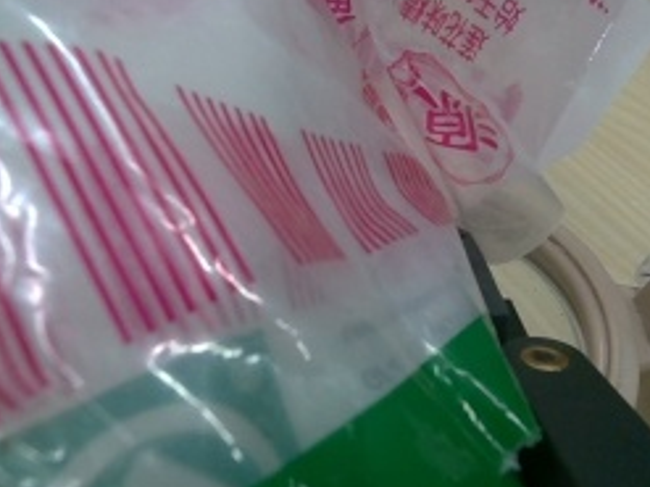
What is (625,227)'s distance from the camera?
0.806 feet

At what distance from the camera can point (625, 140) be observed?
0.280 meters

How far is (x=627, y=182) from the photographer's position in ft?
0.861

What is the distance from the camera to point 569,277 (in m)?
0.115

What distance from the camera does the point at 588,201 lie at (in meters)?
0.255

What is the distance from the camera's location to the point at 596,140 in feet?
0.916

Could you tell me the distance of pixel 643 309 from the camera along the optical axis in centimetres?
10.7

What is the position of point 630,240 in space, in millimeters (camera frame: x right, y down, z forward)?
(135, -1, 242)

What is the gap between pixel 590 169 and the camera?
0.875 ft

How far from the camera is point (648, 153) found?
274 mm
